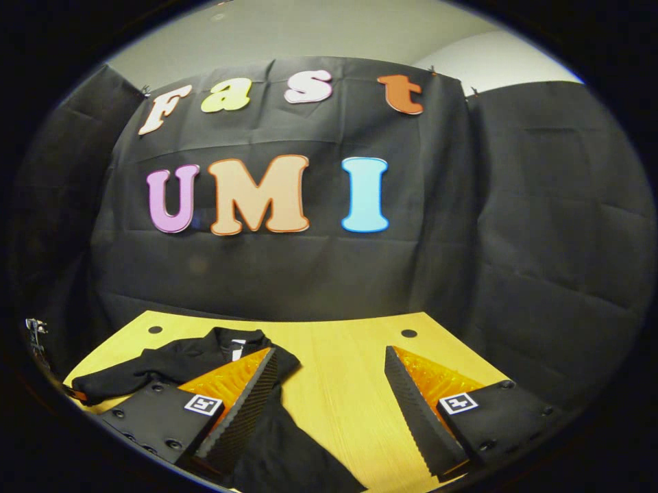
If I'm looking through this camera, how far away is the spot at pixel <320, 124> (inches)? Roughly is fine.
29
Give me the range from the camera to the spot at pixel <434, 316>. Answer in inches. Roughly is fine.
32
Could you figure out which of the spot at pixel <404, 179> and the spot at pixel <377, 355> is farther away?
spot at pixel <404, 179>
